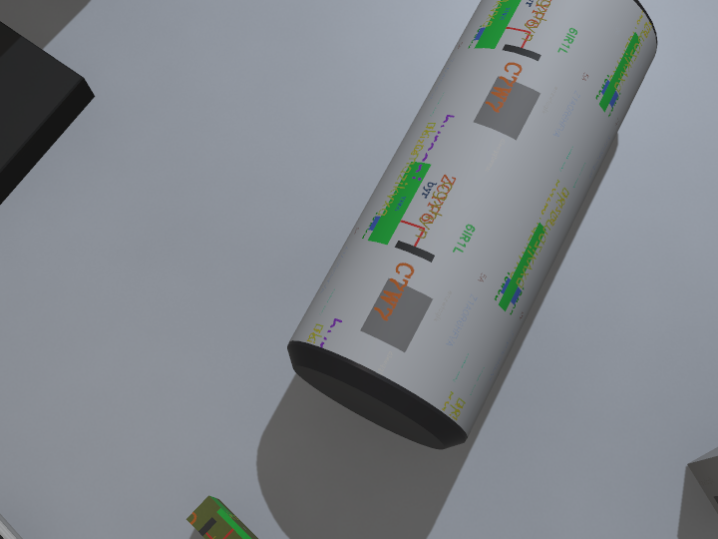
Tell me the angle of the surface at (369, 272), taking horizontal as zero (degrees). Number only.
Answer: 32
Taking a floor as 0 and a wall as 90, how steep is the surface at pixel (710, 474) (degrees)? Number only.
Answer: 90
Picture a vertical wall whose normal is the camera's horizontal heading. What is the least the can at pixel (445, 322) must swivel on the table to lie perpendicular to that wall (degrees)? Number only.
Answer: 29
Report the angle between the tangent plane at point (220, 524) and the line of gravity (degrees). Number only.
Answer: 90
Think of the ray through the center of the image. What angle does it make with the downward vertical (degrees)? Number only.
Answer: 17
